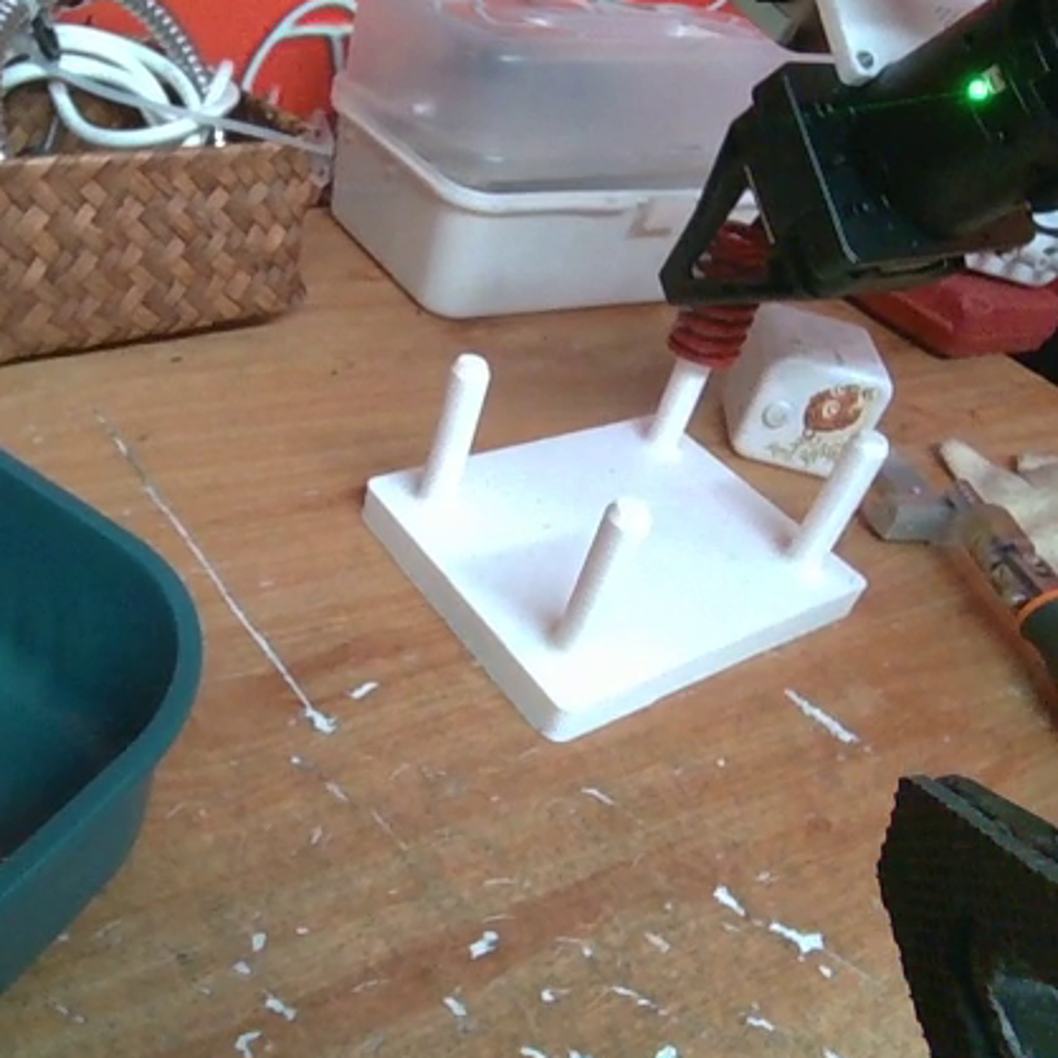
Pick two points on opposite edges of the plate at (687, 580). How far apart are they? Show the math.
Real size ≈ 18.3 cm
Edge pixels: (379, 541), (847, 563)
Size in the image = √((847 - 379)² + (563 - 541)²) = 469 px
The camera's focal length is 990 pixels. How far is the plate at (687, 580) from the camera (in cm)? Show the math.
Depth = focal length × real size / size in the image = 990 × 18.3 / 469 = 38.6 cm
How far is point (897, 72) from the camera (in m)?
0.287
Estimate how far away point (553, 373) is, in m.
0.492
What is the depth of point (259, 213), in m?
0.419
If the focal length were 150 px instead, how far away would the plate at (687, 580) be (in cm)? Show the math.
Depth = focal length × real size / size in the image = 150 × 18.3 / 469 = 5.9 cm
